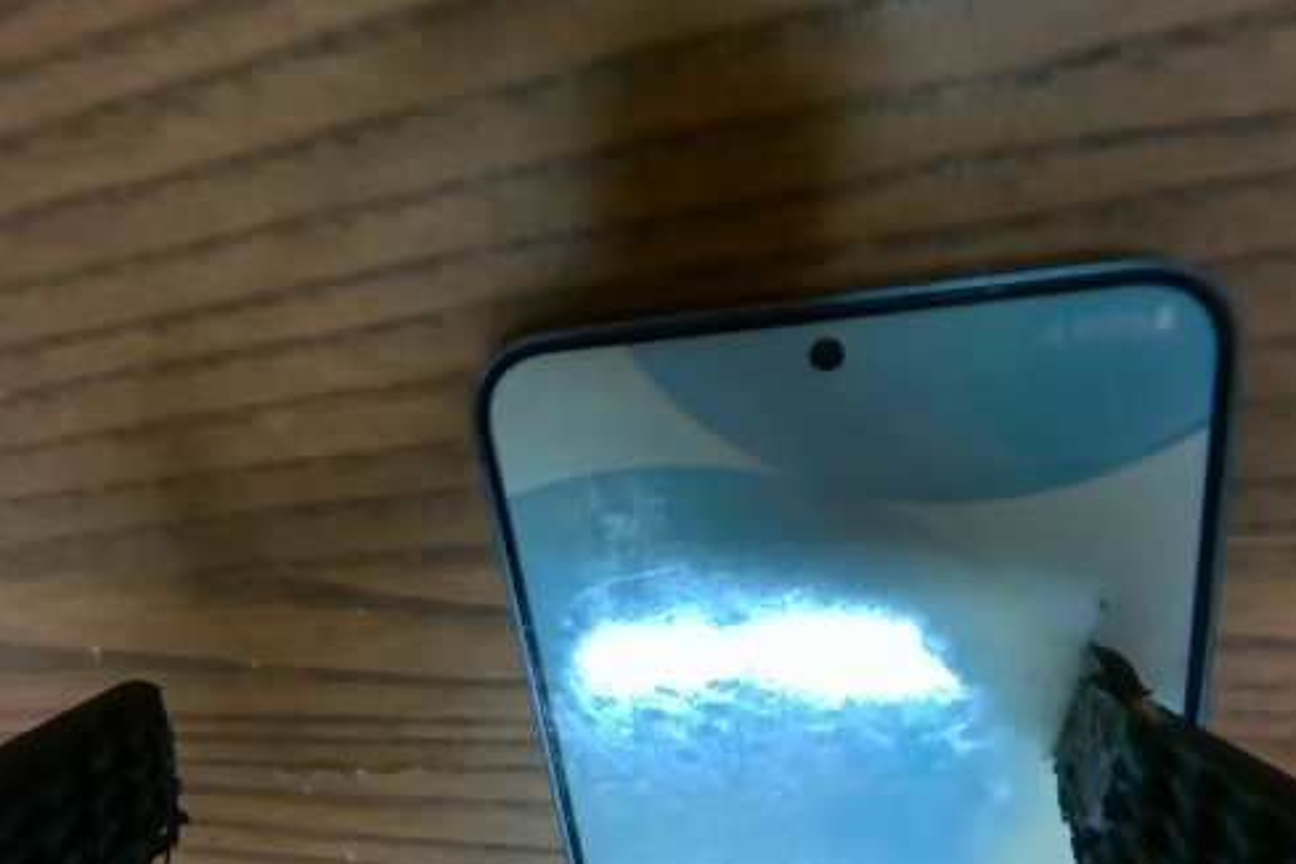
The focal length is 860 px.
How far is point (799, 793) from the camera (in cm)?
10.8
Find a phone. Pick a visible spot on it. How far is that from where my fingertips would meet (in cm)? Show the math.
Where the fingertips would meet: pixel (584, 731), depth: about 9.5 cm
Phone: pixel (860, 494), depth: about 9.3 cm
Ahead = object depth - fingertip depth = 9.3 - 9.5 = -0.2 cm
Right of the fingertips: about 3.0 cm
Down from the fingertips: about -2.6 cm
Distance = sqrt(ahead^2 + right^2 + down^2) = sqrt((-0.2)^2 + 3.0^2 + (-2.6)^2) = 4.0 cm
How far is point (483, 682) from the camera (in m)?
0.116
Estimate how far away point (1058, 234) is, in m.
0.087
